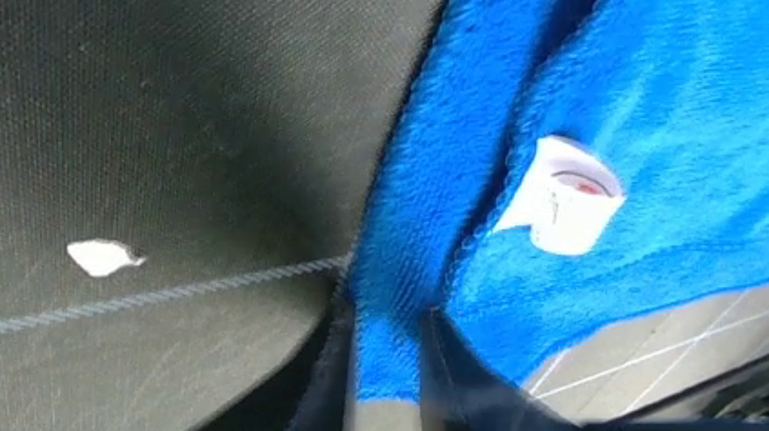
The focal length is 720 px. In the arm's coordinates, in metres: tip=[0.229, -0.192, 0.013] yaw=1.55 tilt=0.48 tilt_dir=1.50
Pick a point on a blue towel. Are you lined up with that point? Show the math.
Blue towel: pixel (768, 70)
Where the gripper would land: (379, 313)
Gap right in the picture ≈ 0.085 m
Gap up in the picture ≈ 0.038 m
Picture right, in the arm's axes = (cos(yaw), sin(yaw)) = (cos(1.55), sin(1.55)) = (0.021, 1.000)
Picture up, in the arm's axes = (-sin(yaw), cos(yaw)) = (-1.000, 0.021)
Move = gap right × picture right + gap up × picture up = 0.085 × (0.021, 1.000) + 0.038 × (-1.000, 0.021) = (-0.036, 0.086) m
Goal = tip + move = (0.229, -0.192) + (-0.036, 0.086) = (0.193, -0.106) m
Length of the move = √((-0.036)² + 0.086²) = 0.093 m
Lined up (within 0.02 m)? 0.093 ≥ 0.02, so no
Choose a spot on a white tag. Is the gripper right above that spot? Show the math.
White tag: pixel (569, 193)
Where the gripper would land: (379, 313)
Gap right in the picture ≈ 0.034 m
Gap up in the picture ≈ 0.030 m
Picture right, in the arm's axes = (cos(yaw), sin(yaw)) = (cos(1.55), sin(1.55)) = (0.021, 1.000)
Picture up, in the arm's axes = (-sin(yaw), cos(yaw)) = (-1.000, 0.021)
Move = gap right × picture right + gap up × picture up = 0.034 × (0.021, 1.000) + 0.030 × (-1.000, 0.021) = (-0.029, 0.035) m
Goal = tip + move = (0.229, -0.192) + (-0.029, 0.035) = (0.200, -0.157) m
Length of the move = √((-0.029)² + 0.035²) = 0.045 m
Lined up (within 0.02 m)? 0.045 ≥ 0.02, so no
